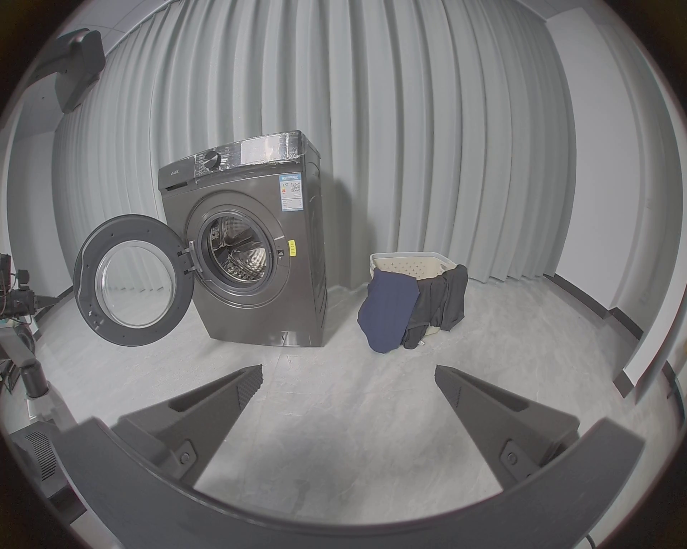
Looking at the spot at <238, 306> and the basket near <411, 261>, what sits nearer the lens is the spot at <238, 306>.
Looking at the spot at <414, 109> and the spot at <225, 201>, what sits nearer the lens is the spot at <225, 201>.
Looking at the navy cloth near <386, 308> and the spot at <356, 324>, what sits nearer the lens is the navy cloth near <386, 308>.
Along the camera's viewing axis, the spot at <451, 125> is 81.4 cm out.
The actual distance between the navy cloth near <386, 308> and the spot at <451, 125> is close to 111.2 cm.
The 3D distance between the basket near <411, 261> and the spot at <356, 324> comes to 43.4 cm.
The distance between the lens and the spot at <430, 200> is 107.6 cm.
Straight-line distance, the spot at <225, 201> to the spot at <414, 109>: 108.6 cm.
